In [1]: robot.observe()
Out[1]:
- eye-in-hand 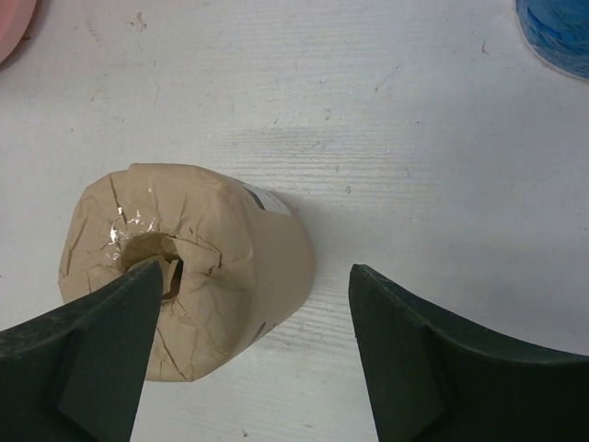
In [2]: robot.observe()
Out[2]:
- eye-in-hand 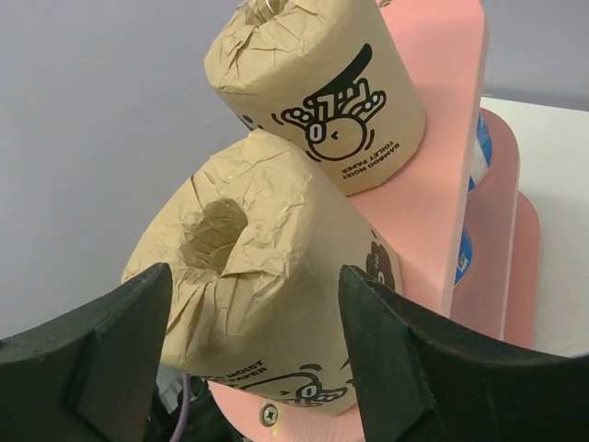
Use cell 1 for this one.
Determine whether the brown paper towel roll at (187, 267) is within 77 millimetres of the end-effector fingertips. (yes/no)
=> Yes.
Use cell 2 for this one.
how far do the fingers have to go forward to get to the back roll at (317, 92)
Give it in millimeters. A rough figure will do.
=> The gripper's remaining advance to be level with the back roll at (317, 92) is 106 millimetres.
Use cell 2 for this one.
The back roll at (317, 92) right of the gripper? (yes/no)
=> Yes.
